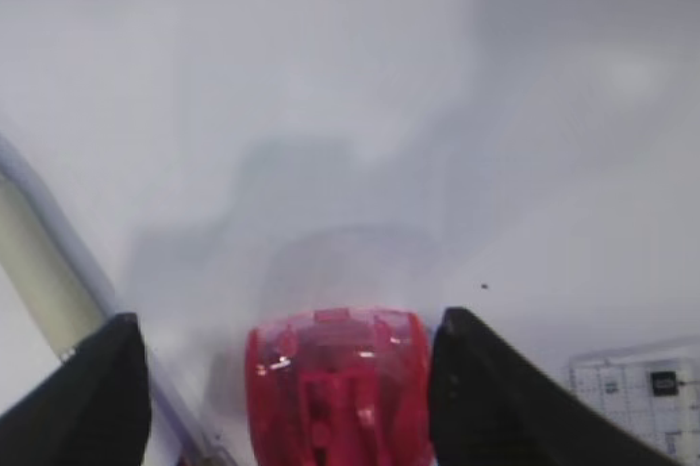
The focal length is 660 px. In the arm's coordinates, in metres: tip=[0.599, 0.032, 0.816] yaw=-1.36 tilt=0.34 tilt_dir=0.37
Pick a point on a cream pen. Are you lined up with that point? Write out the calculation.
Cream pen: pixel (25, 250)
Where the gripper would land: (288, 296)
Offset right in the picture ≈ -0.055 m
Offset up in the picture ≈ 0.012 m
Picture right, in the arm's axes = (cos(yaw), sin(yaw)) = (cos(-1.36), sin(-1.36)) = (0.209, -0.978)
Picture up, in the arm's axes = (-sin(yaw), cos(yaw)) = (0.978, 0.209)
Move = offset right × picture right + offset up × picture up = -0.055 × (0.209, -0.978) + 0.012 × (0.978, 0.209) = (0.000, 0.056) m
Goal = tip + move = (0.599, 0.032) + (0.000, 0.056) = (0.599, 0.088) m
Length of the move = √(0.000² + 0.056²) = 0.056 m
Lined up (within 0.02 m)? 0.056 ≥ 0.02, so no
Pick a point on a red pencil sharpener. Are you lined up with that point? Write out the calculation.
Red pencil sharpener: pixel (339, 427)
Where the gripper would land: (288, 296)
Offset right in the picture ≈ 0.010 m
Offset up in the picture ≈ -0.023 m
Picture right, in the arm's axes = (cos(yaw), sin(yaw)) = (cos(-1.36), sin(-1.36)) = (0.209, -0.978)
Picture up, in the arm's axes = (-sin(yaw), cos(yaw)) = (0.978, 0.209)
Move = offset right × picture right + offset up × picture up = 0.010 × (0.209, -0.978) + (-0.023) × (0.978, 0.209) = (-0.020, -0.015) m
Goal = tip + move = (0.599, 0.032) + (-0.020, -0.015) = (0.579, 0.017) m
Length of the move = √((-0.020)² + (-0.015)²) = 0.025 m
Lined up (within 0.02 m)? 0.025 ≥ 0.02, so no
